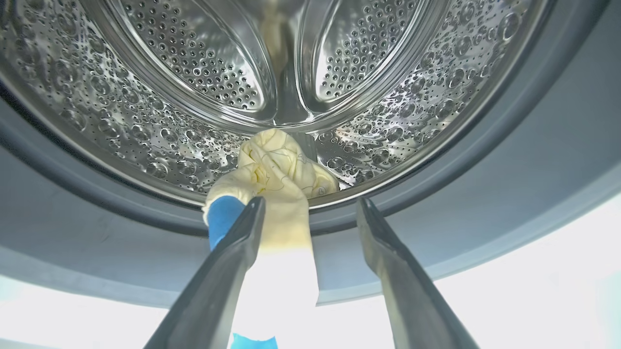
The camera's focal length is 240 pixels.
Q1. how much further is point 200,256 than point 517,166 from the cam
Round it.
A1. About 5 cm.

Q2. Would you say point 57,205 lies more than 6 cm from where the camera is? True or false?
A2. True.

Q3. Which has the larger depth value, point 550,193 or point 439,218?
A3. Point 439,218.

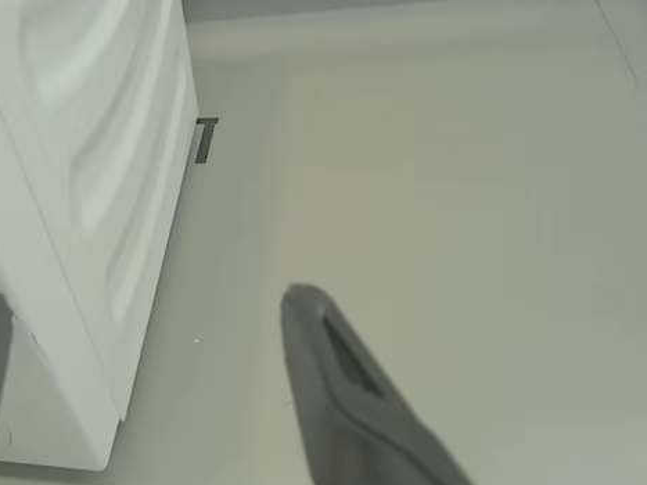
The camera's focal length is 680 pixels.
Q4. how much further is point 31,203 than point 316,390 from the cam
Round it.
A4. About 23 cm.

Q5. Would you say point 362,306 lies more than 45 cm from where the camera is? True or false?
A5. True.

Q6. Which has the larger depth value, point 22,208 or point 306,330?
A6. Point 22,208.

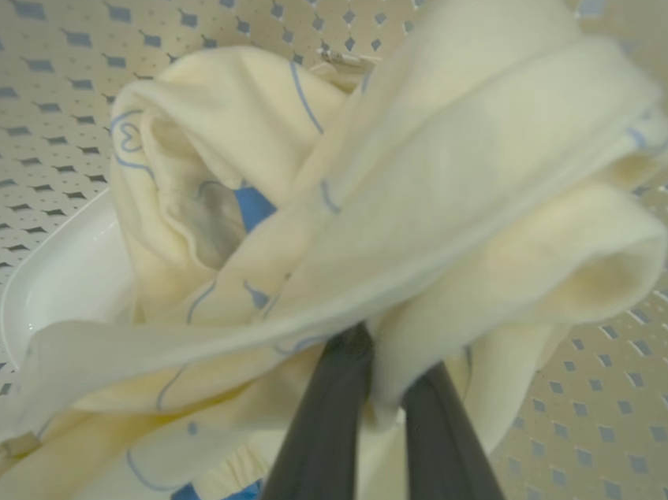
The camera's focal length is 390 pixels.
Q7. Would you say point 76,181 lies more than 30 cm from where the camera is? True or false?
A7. False.

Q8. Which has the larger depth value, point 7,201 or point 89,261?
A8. Point 89,261.

